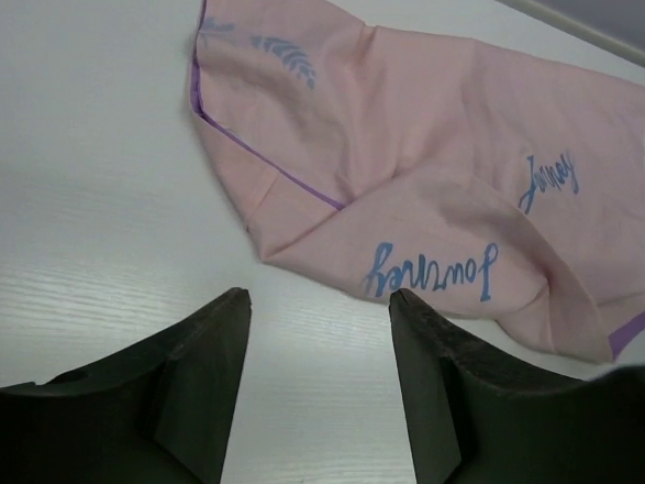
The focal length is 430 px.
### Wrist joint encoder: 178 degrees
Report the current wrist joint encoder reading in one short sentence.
The wrist joint encoder reads 178 degrees.

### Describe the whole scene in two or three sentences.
A pink cloth with blue lettering, a blue leaf print and purple edging lies partly folded on a plain white surface. Two black gripper fingers reach in from the bottom of the view, with nothing held between them.

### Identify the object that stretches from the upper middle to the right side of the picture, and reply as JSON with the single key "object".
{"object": "pink cloth"}

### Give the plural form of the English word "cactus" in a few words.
Cacti or cactuses

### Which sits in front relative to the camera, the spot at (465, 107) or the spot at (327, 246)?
spot at (327, 246)

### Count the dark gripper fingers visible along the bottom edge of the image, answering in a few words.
Two fingers

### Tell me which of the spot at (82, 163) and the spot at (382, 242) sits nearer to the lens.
spot at (82, 163)

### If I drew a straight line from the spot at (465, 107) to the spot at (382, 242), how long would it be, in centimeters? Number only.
18

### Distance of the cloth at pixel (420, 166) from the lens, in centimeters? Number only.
39

